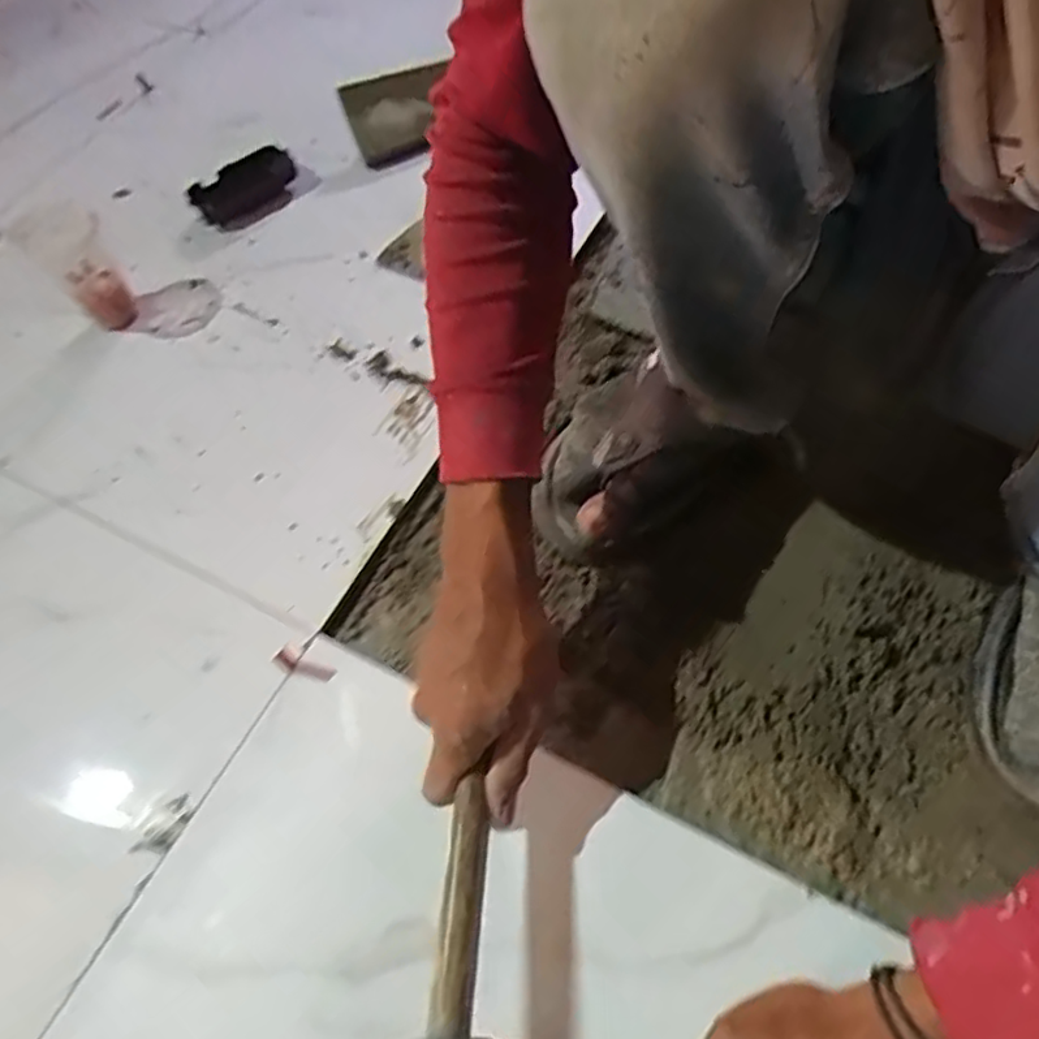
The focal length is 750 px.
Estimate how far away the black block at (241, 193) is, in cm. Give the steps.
Endpoints: (201, 215), (295, 163)
Real size ≈ 11.0 cm
Apparent size = sqrt((295 - 201)^2 + (215 - 163)^2) = 107 px
Distance = focal length * real size / apparent size = 750 * 11.0 / 107 = 77.1 cm
